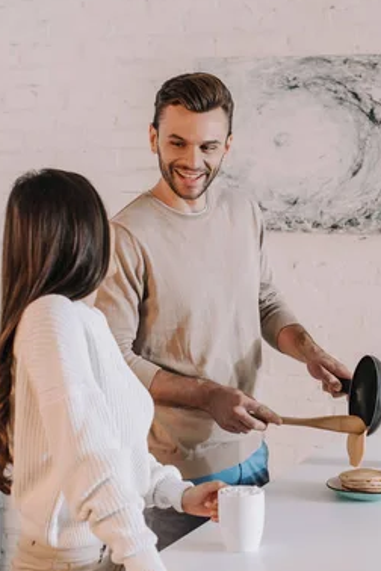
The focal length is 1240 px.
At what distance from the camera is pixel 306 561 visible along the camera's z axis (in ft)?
7.01

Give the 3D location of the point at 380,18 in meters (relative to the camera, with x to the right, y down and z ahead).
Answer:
(0.63, -0.89, 4.08)

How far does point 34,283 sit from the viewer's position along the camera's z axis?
2.11 metres

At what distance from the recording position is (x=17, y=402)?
6.86ft

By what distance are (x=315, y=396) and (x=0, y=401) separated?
2322 millimetres

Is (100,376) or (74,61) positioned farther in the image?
(74,61)

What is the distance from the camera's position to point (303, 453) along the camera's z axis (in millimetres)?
4378

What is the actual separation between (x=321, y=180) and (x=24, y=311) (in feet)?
7.58

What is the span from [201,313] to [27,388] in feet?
3.10

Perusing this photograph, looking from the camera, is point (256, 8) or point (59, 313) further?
point (256, 8)

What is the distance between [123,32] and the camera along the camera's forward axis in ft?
14.6

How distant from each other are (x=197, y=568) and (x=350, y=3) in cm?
251

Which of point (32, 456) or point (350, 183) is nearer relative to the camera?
point (32, 456)

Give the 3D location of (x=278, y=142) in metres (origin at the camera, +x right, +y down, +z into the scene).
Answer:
(0.30, -0.49, 4.25)

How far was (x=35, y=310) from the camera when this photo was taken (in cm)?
204

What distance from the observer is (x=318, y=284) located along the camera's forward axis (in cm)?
428

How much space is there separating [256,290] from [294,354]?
208 mm

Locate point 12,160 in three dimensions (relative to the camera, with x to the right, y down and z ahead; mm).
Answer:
(-670, -471, 4689)

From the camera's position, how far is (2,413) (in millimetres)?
2155

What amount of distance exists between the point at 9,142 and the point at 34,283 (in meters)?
2.66

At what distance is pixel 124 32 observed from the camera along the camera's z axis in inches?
175

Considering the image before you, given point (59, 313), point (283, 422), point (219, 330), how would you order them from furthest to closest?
point (219, 330), point (283, 422), point (59, 313)

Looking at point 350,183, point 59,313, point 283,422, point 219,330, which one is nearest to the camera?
point 59,313
